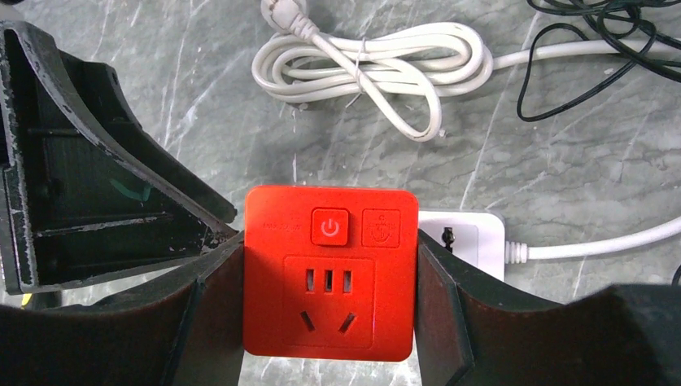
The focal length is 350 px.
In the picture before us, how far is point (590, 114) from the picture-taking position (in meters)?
0.201

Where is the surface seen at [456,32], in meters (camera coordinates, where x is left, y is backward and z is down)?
(-0.066, -0.197, -0.091)

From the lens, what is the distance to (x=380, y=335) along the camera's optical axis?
0.117 m

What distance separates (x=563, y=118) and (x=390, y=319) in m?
0.171

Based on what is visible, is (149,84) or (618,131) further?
(149,84)

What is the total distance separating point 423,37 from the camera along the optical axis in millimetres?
207

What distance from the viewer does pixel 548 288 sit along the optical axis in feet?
0.689

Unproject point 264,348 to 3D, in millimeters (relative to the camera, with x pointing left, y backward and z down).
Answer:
(26, -119, 52)

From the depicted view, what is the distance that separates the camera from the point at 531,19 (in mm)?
213

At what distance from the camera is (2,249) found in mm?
134

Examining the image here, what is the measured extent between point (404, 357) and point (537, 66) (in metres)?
0.191

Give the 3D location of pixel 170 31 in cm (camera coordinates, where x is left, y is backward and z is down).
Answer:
(16.5, -34.3, -15.7)

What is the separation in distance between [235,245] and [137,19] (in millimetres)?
356

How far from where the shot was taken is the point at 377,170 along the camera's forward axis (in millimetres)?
255

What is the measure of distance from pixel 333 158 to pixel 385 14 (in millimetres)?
111

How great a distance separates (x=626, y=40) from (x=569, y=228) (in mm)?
109

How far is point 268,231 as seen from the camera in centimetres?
11.9

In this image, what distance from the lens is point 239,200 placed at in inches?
12.12

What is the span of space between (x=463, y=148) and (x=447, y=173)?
0.019 meters

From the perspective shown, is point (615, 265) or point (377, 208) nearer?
point (377, 208)

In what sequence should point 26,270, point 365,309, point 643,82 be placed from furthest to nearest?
point 643,82 → point 26,270 → point 365,309

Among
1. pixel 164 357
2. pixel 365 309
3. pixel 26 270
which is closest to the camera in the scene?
pixel 164 357

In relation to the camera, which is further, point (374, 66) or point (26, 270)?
point (374, 66)
